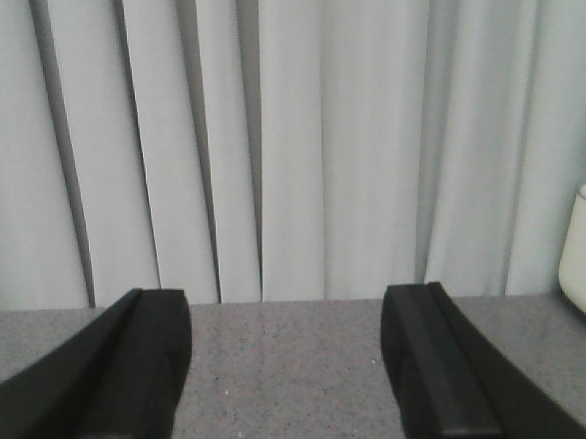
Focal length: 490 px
(1) Find the depth of the spot at [397, 18].
Solution: 59.1 cm
(2) between the spot at [166, 357] and the spot at [294, 374] which is further from camera
Solution: the spot at [294, 374]
(3) Say the depth of the spot at [499, 346].
Solution: 62.9 cm
